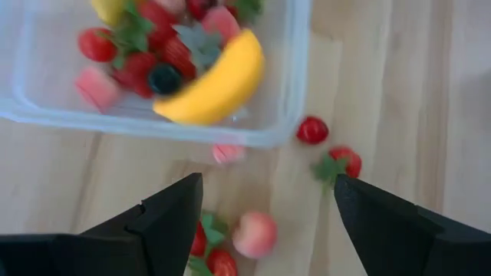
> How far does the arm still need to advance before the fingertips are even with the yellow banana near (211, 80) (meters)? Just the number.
0.103
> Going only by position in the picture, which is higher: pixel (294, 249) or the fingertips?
the fingertips
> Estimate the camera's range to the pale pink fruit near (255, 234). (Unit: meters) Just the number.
0.186
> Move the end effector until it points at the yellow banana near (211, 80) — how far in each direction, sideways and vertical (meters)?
0.039 to the left / 0.033 up
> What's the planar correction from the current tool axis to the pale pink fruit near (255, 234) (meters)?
0.005 to the left / 0.074 down
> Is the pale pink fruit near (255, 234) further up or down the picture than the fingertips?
down
